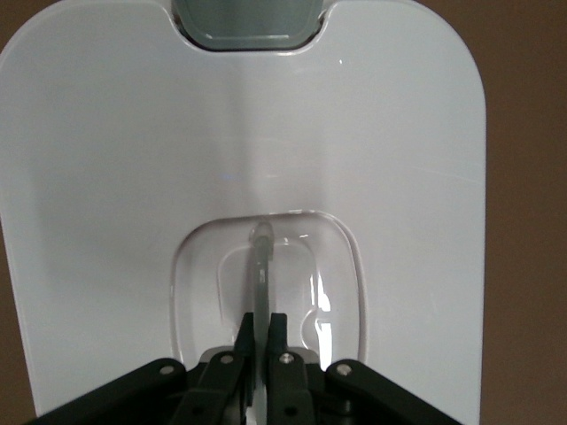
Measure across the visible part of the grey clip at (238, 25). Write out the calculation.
Physical size ≈ 7.5 cm
Edges: (177, 25), (321, 25)
Apparent size = 321 − 177 = 144 px
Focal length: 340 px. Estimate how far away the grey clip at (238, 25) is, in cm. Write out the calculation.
Distance from the camera = focal length × physical size / apparent size = 340 × 7.5 / 144 = 17.7 cm
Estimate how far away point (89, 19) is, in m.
0.162
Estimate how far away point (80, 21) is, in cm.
16.1
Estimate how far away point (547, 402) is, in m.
0.391
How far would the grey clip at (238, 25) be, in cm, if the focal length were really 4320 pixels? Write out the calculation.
Distance from the camera = focal length × physical size / apparent size = 4320 × 7.5 / 144 = 225.0 cm
